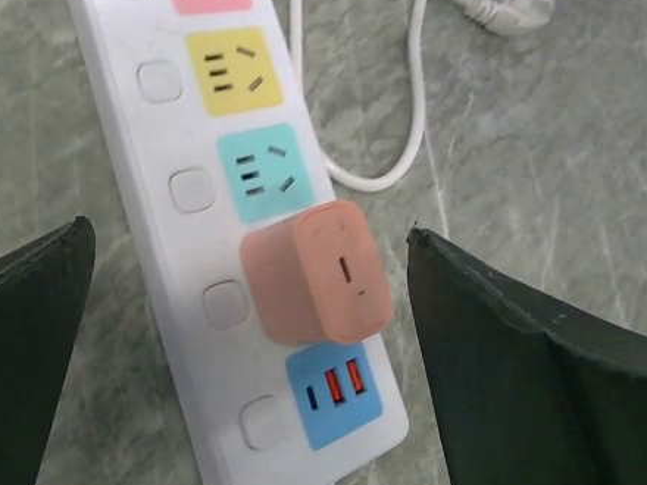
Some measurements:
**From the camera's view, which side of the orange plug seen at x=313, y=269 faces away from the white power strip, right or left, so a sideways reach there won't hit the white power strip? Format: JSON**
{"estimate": "right"}

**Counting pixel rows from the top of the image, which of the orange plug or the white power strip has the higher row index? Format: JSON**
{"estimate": "the orange plug"}

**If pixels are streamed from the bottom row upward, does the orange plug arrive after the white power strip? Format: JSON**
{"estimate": "no"}

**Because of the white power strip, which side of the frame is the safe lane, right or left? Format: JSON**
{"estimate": "right"}

